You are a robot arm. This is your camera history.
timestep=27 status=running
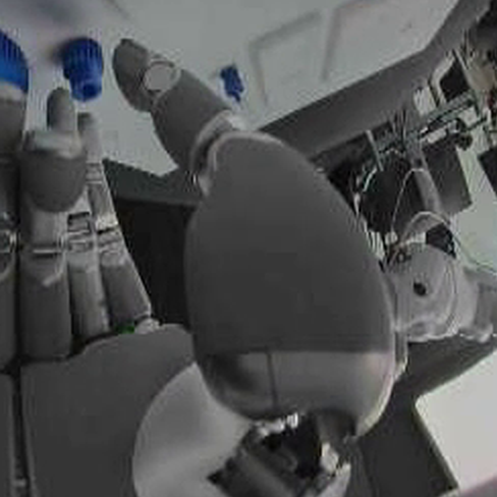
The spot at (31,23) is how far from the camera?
2.8 inches
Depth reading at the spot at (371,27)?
7.5 inches
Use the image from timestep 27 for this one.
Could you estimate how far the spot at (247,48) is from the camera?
6.5 inches
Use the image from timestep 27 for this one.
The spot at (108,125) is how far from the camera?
7.0 inches
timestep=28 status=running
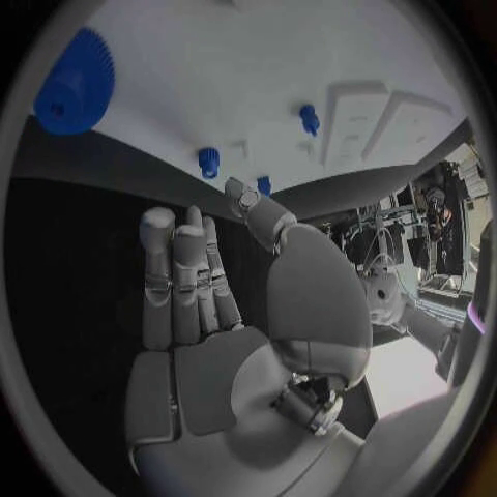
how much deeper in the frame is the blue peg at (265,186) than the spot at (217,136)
3.3 inches
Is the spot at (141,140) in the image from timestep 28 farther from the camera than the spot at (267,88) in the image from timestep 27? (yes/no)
no
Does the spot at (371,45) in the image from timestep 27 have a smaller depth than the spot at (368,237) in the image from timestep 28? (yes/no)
yes
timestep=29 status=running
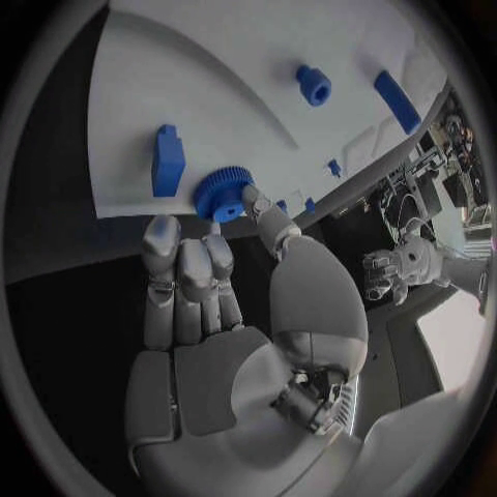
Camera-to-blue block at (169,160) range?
2.0 inches
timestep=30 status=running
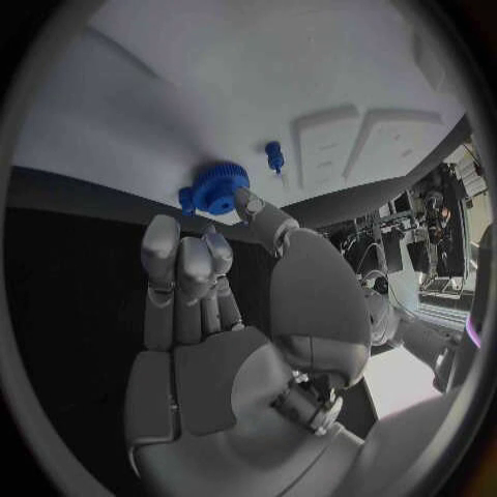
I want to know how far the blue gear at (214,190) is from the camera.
5.0 inches
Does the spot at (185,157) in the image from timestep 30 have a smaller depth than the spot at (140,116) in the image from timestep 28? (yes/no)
no
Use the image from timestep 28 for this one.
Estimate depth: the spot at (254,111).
3.6 inches
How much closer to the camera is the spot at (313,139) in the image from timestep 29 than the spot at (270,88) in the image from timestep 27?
4.6 inches
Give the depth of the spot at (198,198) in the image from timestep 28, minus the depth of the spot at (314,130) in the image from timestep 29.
6.0 inches
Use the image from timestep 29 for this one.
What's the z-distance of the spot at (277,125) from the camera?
3.4 inches
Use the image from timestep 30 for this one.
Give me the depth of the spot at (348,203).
11.9 inches
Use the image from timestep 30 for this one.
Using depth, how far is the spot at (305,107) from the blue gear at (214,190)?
3.7 inches
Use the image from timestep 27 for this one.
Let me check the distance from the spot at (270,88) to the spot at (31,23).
7.4 inches
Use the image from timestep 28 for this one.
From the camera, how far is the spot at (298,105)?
3.4 inches
